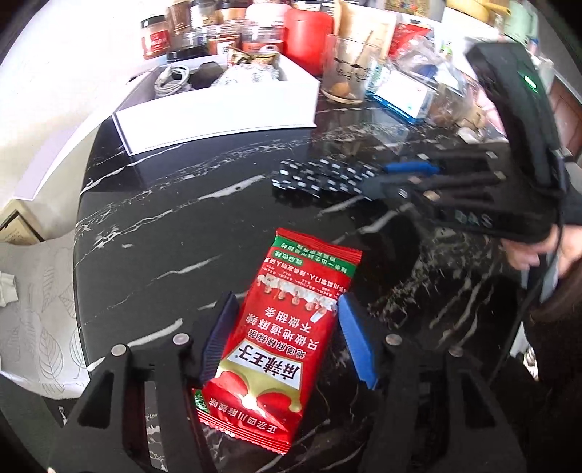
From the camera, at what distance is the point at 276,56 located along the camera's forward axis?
0.972 ft

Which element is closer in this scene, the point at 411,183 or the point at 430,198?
the point at 430,198

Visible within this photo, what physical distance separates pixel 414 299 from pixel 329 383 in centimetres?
8.3

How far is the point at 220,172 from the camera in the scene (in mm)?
191

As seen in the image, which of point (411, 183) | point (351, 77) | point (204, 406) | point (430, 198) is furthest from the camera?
point (351, 77)

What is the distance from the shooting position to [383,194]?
15.5 cm

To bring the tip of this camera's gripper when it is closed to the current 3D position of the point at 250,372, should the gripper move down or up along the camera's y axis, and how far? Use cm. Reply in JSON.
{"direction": "down", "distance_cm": 3.5}

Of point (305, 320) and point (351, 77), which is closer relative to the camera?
point (305, 320)

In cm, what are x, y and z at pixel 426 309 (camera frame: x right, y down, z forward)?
(10.0, 5.5, 13.2)

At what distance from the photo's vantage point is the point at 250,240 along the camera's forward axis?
6.07 inches

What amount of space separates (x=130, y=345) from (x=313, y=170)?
0.184 metres

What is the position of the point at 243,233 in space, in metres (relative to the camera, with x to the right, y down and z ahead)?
(-0.032, 0.000, 0.157)

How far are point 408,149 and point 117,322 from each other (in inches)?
13.89

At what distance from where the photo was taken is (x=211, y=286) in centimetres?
13.3

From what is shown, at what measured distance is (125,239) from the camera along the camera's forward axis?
14.4 centimetres

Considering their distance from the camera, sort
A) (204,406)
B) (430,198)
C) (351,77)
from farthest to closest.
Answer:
1. (351,77)
2. (430,198)
3. (204,406)

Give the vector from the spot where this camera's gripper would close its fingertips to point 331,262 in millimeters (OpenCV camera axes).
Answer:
(27, -17, 7)

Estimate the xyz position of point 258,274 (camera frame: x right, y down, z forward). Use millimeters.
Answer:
(-18, 23, 129)

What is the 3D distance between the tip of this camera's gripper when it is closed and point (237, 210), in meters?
0.075

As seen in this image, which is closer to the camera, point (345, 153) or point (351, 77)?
point (345, 153)

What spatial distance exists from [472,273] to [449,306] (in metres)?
0.052

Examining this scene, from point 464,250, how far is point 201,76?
422 millimetres

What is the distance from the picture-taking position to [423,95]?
257 mm

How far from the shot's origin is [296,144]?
0.225 meters

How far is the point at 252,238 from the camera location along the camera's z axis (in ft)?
0.509

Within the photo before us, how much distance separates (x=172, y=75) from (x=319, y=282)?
37.1 centimetres

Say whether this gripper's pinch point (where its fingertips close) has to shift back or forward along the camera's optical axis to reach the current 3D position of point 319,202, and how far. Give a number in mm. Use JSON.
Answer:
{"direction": "forward", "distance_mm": 48}
